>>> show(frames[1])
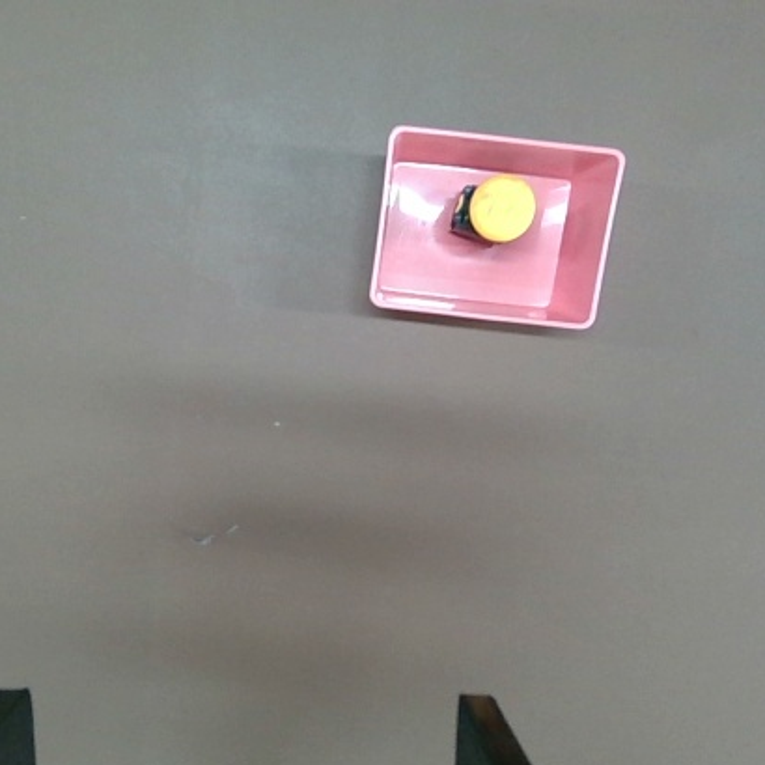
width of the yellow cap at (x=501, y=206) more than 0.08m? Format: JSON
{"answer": false}
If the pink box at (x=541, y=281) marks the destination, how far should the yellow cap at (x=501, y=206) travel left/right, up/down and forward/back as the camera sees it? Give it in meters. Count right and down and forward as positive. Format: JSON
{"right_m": 0.054, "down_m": 0.024, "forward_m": 0.089}
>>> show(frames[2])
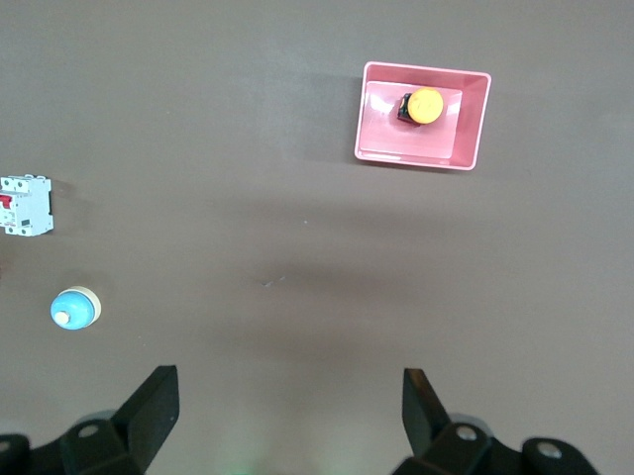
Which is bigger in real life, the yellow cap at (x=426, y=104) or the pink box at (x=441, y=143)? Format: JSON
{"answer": "pink box"}
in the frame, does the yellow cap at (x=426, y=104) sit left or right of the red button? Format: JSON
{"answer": "right"}
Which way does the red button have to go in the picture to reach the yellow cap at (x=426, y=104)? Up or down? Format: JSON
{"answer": "up"}
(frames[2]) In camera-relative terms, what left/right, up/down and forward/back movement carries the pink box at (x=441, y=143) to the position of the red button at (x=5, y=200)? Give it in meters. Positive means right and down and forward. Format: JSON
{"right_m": -0.563, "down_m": 0.079, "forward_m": -0.030}
